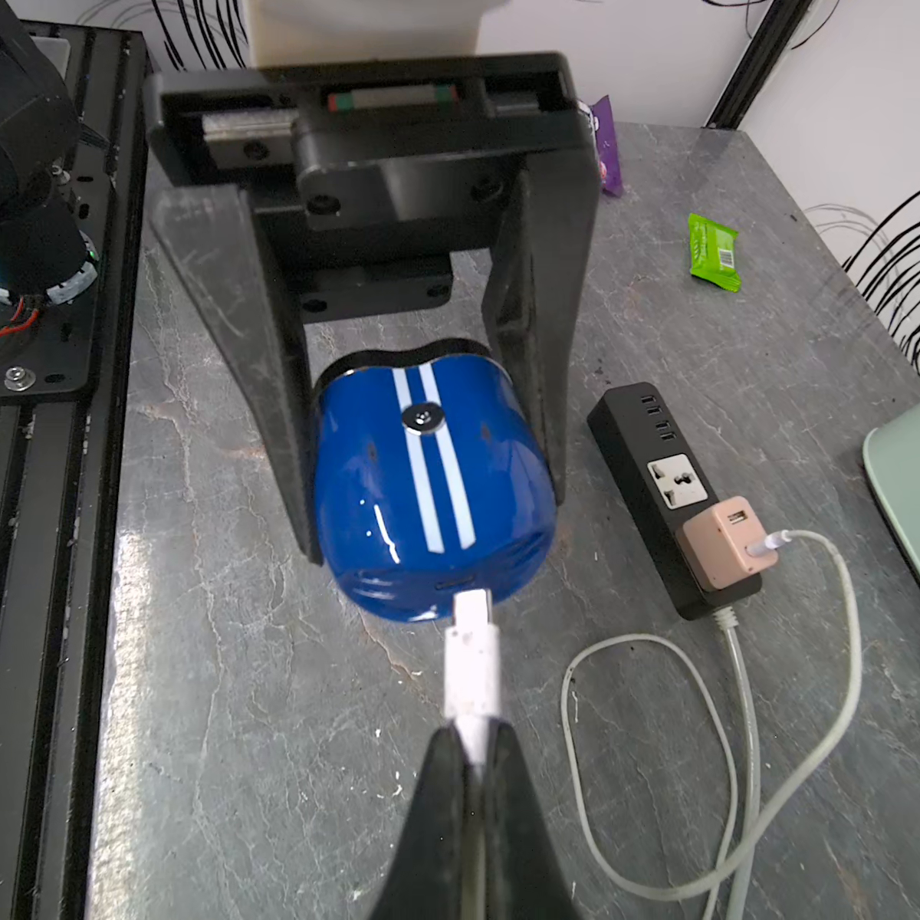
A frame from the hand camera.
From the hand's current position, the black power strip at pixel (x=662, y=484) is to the right.
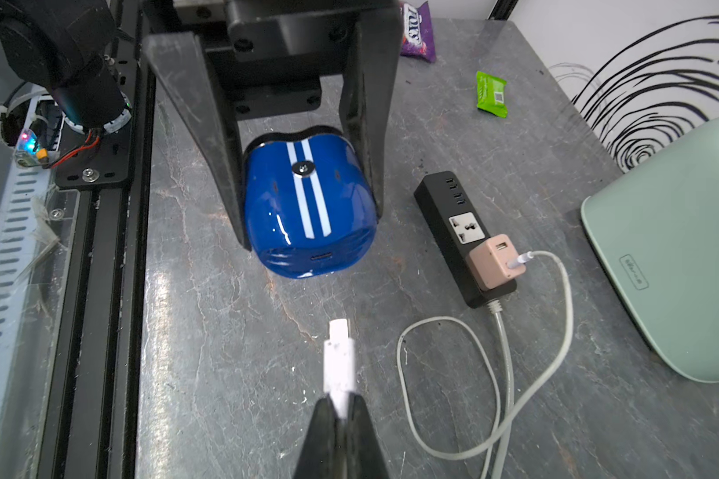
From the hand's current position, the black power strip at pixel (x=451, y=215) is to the right.
